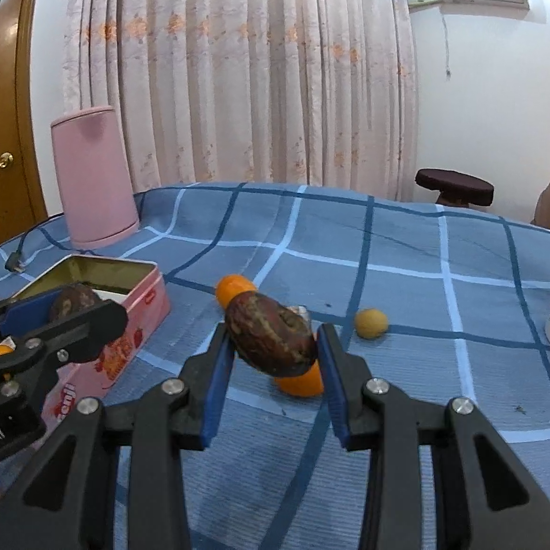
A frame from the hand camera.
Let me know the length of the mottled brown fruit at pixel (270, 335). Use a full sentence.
The estimated length of the mottled brown fruit at pixel (270, 335) is 3.9 cm.
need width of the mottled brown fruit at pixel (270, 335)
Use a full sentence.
The true width of the mottled brown fruit at pixel (270, 335) is 2.6 cm.
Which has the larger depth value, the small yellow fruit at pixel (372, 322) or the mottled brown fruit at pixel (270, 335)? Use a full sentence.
For the small yellow fruit at pixel (372, 322) versus the mottled brown fruit at pixel (270, 335), the deeper object is the small yellow fruit.
